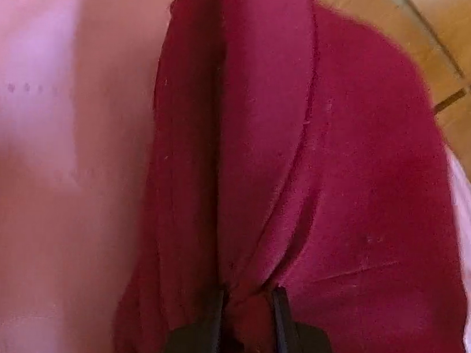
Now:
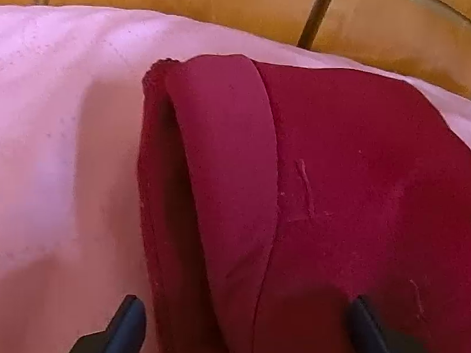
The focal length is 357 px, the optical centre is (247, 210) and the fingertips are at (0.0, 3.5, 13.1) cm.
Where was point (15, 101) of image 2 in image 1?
out of view
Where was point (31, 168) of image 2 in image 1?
[44, 22]
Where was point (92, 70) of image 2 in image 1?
out of view
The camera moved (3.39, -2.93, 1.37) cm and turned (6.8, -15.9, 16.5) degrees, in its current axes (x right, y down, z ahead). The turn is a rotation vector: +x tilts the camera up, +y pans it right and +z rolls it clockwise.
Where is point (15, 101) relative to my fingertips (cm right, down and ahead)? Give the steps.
Match in image 1: out of view, so can't triangulate
Depth ≈ 19.9 cm
Right of the camera ≈ -16.0 cm
Down from the camera ≈ -7.5 cm
Offset = (right, down, depth) − fingertips = (-16.0, -7.5, 19.9) − (0.0, 3.5, 13.1) = (-16.0, -11.0, 6.8) cm
If I closed now, would that point be between the fingertips? no
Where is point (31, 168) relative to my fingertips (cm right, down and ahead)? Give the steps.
Match in image 1: (44, 22)
Lens distortion: too large to triangulate
Depth ≈ 16.8 cm
Right of the camera ≈ -11.8 cm
Down from the camera ≈ -2.3 cm
Offset = (right, down, depth) − fingertips = (-11.8, -2.3, 16.8) − (0.0, 3.5, 13.1) = (-11.8, -5.8, 3.7) cm
If I closed now, would that point be between the fingertips? no
